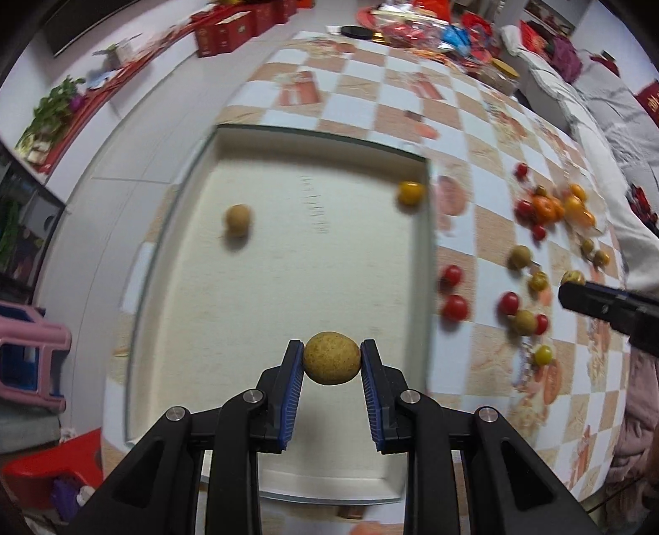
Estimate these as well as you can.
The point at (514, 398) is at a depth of 180 mm.
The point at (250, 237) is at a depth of 204 mm.
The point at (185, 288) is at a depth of 186 mm.
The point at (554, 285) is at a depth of 226 mm.
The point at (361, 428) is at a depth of 166 mm.
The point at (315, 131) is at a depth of 212 mm.
